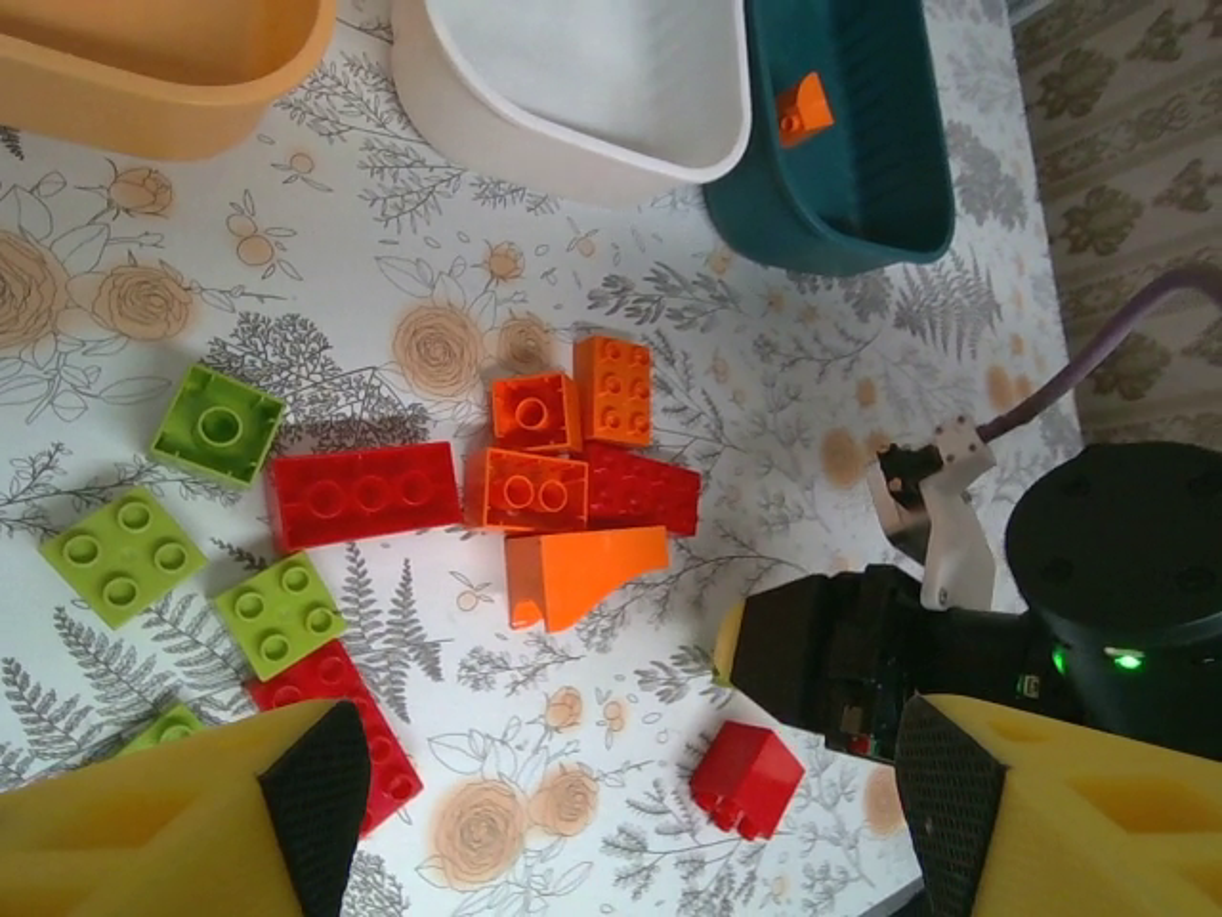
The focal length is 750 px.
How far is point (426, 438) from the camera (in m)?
0.303
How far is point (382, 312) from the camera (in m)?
0.300
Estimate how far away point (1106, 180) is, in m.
0.702
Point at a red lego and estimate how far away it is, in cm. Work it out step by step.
Pixel: (745, 782)
Opposite edges: (721, 828), (770, 731)
Span in the image = sqrt((770 - 721)**2 + (828 - 731)**2) = 109 px
Actual span ~ 4.9 cm
Depth = focal length * actual span / span in the image = 750 * 4.9 / 109 = 33.7 cm
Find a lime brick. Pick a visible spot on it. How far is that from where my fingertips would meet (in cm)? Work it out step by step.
Where the fingertips would meet: pixel (631, 732), depth ~ 9.4 cm
Lime brick: pixel (125, 554), depth ~ 22.1 cm
Forward = object depth - fingertip depth = 22.1 - 9.4 = 12.7 cm
Right of the fingertips ~ -14.9 cm
Down from the fingertips ~ -0.6 cm
Total distance = sqrt(forward**2 + right**2 + down**2) = sqrt(12.7**2 + (-14.9)**2 + (-0.6)**2) = 19.6 cm
